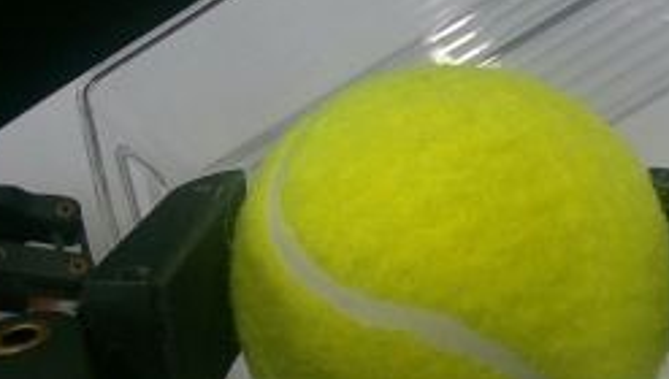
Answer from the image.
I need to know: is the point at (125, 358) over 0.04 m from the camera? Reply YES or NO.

YES

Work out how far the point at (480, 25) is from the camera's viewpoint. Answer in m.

The depth of the point at (480, 25) is 0.276 m.

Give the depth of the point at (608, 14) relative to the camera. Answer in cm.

From the viewpoint of this photo, the point at (608, 14) is 25.1 cm away.

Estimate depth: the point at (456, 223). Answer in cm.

The camera is separated from the point at (456, 223) by 7.0 cm.

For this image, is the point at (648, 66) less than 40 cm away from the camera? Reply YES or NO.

YES

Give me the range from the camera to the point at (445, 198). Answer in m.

The point at (445, 198) is at a depth of 0.071 m.

